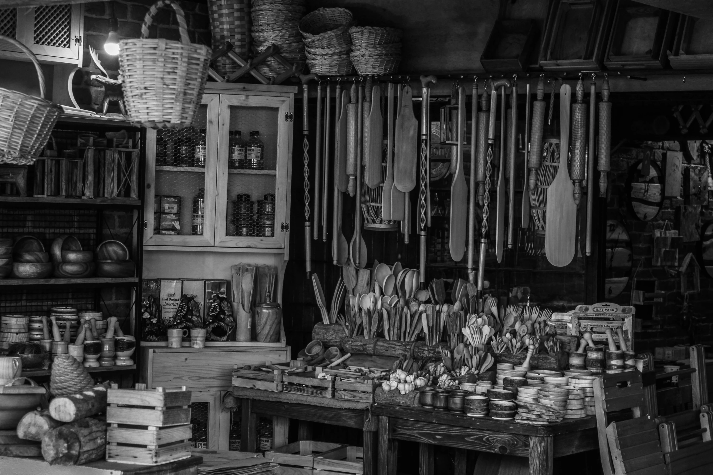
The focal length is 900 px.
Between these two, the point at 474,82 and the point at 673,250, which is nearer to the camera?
the point at 474,82

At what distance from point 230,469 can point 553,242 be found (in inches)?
79.7

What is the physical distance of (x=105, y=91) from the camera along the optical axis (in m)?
4.90

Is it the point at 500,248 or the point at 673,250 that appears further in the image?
the point at 673,250

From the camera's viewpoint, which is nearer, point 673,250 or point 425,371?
point 425,371

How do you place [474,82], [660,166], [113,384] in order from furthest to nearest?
1. [660,166]
2. [474,82]
3. [113,384]

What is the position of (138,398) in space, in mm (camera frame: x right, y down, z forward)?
(-743, 549, 3074)

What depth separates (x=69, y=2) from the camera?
3.35 metres

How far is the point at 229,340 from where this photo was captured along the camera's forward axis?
207 inches

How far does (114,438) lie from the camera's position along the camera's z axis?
3072 millimetres

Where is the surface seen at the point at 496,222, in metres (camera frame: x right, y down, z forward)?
(0.78, -0.08, 5.02)

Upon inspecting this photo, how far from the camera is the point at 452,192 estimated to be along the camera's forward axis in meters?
4.81

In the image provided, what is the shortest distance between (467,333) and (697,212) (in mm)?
3930

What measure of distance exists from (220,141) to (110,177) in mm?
656

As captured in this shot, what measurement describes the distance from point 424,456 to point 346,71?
2225 mm

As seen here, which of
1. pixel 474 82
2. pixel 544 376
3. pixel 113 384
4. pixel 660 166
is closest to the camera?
pixel 113 384

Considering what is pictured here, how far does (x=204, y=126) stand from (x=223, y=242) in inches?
26.8

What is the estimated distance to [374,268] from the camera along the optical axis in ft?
16.8

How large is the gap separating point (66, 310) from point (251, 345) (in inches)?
40.7

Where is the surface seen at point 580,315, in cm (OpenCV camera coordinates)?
(115, 40, 464)

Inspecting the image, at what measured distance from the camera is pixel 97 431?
121 inches

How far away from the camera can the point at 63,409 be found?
9.92ft

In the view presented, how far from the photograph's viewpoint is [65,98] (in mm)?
5020
